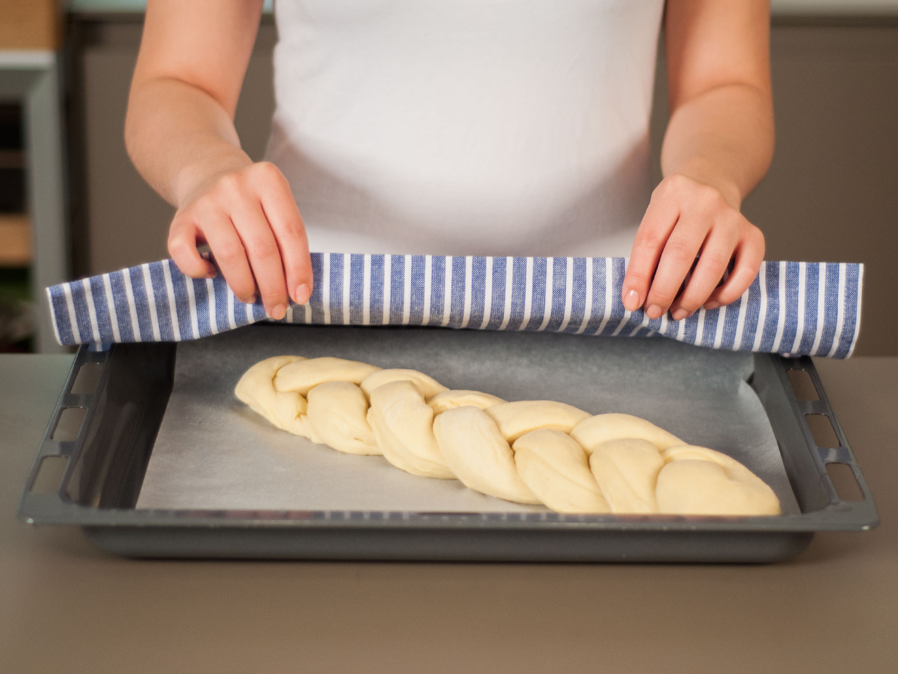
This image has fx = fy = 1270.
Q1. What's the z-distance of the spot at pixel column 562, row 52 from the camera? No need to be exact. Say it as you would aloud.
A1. eight hundred ninety-eight millimetres

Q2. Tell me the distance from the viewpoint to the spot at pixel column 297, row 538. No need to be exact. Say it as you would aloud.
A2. six hundred ten millimetres

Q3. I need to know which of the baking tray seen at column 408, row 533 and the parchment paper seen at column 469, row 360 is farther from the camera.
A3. the parchment paper

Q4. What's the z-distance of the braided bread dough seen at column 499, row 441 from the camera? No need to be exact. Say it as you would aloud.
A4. seven hundred two millimetres

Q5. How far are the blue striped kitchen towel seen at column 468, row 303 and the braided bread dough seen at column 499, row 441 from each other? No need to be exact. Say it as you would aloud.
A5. ninety millimetres

